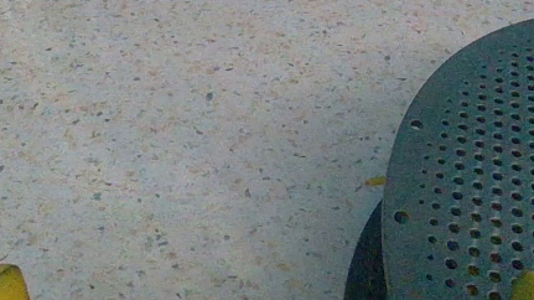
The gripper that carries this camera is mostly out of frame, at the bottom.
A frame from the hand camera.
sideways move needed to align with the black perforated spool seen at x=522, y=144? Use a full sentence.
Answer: The left-right offset of the black perforated spool seen at x=522, y=144 with respect to the end effector is 0.067 m to the right.
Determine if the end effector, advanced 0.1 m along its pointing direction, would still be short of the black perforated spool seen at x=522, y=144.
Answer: no
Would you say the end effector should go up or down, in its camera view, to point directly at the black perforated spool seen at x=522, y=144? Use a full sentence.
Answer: Going by the hand-eye camera, the hand must shift toward the black perforated spool seen at x=522, y=144 up.
